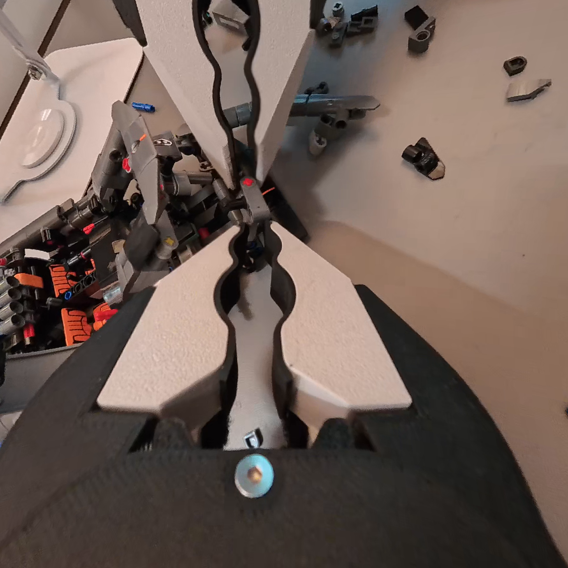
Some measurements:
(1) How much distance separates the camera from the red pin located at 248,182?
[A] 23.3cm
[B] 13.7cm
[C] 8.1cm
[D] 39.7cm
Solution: [B] 13.7cm
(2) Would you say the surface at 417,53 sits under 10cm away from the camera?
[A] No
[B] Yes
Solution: [A] No
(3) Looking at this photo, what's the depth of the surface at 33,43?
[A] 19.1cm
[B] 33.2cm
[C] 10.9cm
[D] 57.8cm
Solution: [B] 33.2cm
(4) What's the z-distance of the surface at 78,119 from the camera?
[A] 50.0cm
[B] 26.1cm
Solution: [B] 26.1cm
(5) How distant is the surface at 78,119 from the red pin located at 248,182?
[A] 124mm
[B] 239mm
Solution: [B] 239mm
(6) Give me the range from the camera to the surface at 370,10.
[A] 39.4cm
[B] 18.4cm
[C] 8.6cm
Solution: [B] 18.4cm
